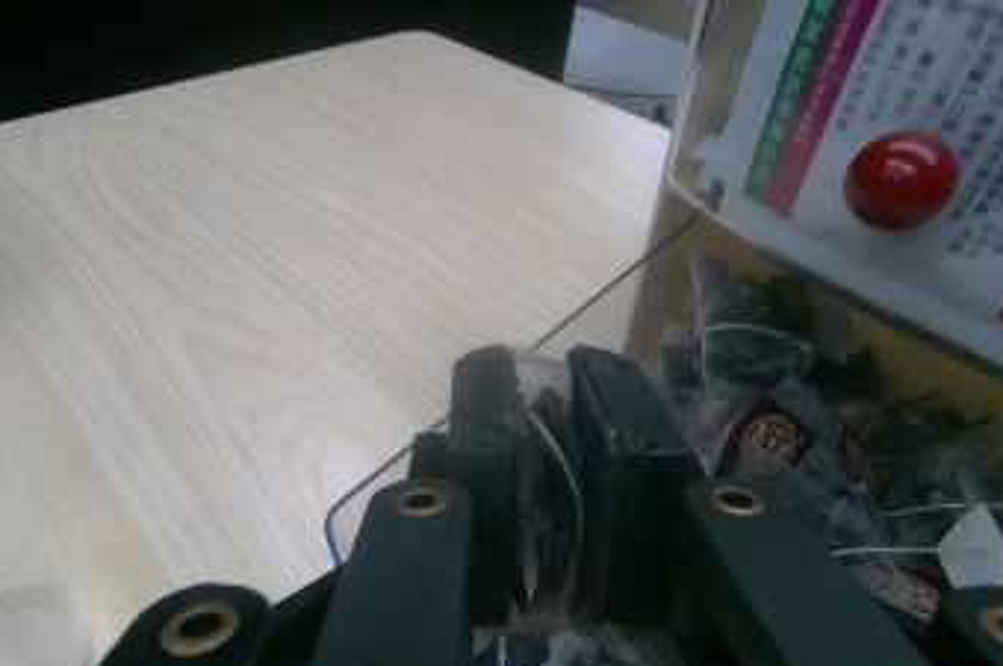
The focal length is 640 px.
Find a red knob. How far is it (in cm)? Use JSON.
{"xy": [898, 178], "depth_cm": 11.1}
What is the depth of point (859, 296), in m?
0.14
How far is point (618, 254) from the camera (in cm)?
33.7
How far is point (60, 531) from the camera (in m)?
0.21
